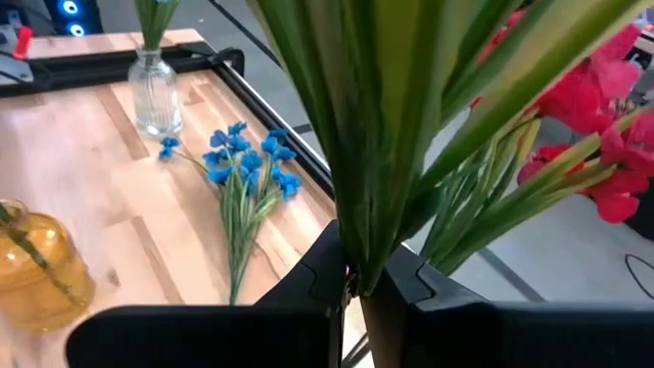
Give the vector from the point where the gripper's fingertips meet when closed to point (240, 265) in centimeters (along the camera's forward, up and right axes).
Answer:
(26.1, -7.5, -10.5)

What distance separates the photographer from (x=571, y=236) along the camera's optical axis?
74.96 inches

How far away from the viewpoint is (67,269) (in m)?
0.268

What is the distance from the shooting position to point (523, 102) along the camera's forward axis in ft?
0.233

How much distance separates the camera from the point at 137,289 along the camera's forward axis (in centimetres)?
33.4

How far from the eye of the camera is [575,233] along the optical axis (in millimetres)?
1932

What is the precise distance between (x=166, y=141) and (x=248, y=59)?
7.214 feet

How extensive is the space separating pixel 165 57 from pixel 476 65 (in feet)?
2.215

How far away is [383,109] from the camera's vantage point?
0.064m

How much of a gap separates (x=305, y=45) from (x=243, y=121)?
0.523m

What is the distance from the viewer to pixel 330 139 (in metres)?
0.071

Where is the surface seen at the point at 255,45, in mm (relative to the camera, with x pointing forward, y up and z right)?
(2640, 1088, -553)

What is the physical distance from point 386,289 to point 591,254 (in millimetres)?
2339

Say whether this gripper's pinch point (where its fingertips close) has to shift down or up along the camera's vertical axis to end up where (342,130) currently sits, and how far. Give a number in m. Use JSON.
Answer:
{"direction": "up", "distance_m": 0.029}

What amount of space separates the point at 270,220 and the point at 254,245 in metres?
0.044

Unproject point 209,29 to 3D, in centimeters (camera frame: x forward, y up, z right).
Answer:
(268.0, 124.1, -93.8)

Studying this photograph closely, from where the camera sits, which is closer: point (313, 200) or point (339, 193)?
point (339, 193)

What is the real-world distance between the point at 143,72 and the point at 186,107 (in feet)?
0.408

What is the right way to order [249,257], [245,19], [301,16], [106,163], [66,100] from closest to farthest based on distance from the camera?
[301,16]
[249,257]
[106,163]
[66,100]
[245,19]

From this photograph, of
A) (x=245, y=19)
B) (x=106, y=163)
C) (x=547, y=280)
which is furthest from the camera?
(x=245, y=19)

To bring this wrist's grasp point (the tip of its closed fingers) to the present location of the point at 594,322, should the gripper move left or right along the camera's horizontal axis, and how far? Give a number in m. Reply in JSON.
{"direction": "right", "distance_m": 0.018}

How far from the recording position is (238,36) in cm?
269.0

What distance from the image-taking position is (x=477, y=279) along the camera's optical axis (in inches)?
60.58

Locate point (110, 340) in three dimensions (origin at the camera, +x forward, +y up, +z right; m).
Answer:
(0.033, -0.016, -0.022)

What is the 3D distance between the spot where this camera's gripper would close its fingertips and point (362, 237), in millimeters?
30

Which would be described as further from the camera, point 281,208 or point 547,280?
point 547,280

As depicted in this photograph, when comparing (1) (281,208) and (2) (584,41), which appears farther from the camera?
(1) (281,208)
